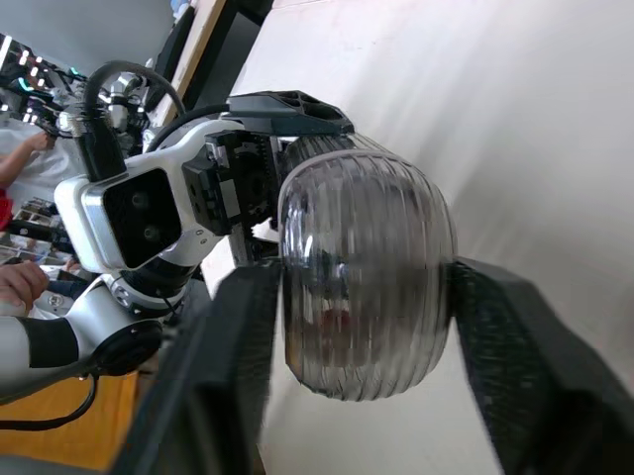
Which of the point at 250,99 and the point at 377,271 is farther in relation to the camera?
the point at 250,99

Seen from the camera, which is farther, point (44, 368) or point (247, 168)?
point (44, 368)

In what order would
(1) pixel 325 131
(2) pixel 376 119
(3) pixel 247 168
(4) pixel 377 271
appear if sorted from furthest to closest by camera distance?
(2) pixel 376 119, (3) pixel 247 168, (1) pixel 325 131, (4) pixel 377 271

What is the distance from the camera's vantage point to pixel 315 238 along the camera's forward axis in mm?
89

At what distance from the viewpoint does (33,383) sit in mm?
309

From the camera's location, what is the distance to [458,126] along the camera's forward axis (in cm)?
21.9

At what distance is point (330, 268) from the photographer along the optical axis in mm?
87

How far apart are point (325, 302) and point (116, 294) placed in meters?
0.30

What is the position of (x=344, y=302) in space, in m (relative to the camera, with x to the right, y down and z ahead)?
(0.006, 0.014, 0.088)

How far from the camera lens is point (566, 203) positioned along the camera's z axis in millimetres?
152

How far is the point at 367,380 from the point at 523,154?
0.14 meters

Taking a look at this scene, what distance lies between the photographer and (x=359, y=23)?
15.22 inches

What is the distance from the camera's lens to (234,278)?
0.09m

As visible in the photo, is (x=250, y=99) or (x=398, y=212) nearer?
(x=398, y=212)

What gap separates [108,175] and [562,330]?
0.18 meters

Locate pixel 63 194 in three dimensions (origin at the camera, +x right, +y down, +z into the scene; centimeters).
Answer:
(-11.3, -2.0, 17.0)

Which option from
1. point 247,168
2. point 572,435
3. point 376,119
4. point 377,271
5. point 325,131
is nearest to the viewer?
point 572,435

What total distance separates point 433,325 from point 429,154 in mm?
160

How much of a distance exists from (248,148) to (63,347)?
0.869 ft

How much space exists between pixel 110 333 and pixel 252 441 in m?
0.31

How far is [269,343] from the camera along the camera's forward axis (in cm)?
9.1

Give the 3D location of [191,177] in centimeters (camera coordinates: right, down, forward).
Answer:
(-6.0, -2.9, 18.3)

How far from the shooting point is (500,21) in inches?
8.65
